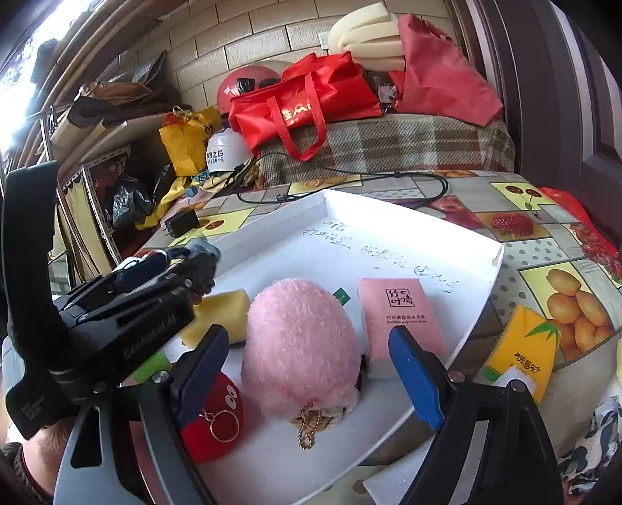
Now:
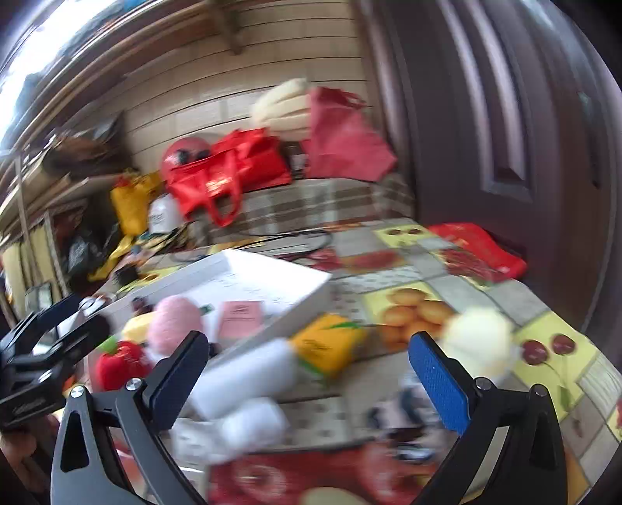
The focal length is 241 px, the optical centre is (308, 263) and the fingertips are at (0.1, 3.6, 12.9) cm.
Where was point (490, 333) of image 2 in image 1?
out of view
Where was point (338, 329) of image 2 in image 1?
[538, 336]
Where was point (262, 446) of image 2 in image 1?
out of view
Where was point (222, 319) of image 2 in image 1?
[373, 315]
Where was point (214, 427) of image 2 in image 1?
out of view
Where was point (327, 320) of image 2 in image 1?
[523, 319]
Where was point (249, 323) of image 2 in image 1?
[424, 327]
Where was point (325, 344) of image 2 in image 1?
[533, 361]
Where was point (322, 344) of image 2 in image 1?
[531, 361]
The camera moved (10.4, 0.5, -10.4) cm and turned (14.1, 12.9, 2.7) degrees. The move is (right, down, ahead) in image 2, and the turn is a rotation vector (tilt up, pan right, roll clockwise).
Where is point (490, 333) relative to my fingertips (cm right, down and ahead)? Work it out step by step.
Match in image 1: out of view, so can't triangulate
Depth ≈ 14.4 cm
Right of the camera ≈ 14.5 cm
Down from the camera ≈ 5.5 cm
From the fingertips = (right, down, depth) - fingertips = (14.5, 5.5, 14.4) - (0.1, 3.6, 12.9) = (14.4, 1.9, 1.5) cm
Would the fingertips close on that exact spot? no
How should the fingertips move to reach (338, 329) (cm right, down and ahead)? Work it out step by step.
Match in image 1: (538, 336)
Lens distortion: too large to triangulate
Depth ≈ 21.7 cm
Right of the camera ≈ 2.8 cm
Down from the camera ≈ 6.2 cm
From the fingertips = (right, down, depth) - fingertips = (2.8, 6.2, 21.7) - (0.1, 3.6, 12.9) = (2.7, 2.6, 8.8) cm
Would the fingertips close on that exact spot? no
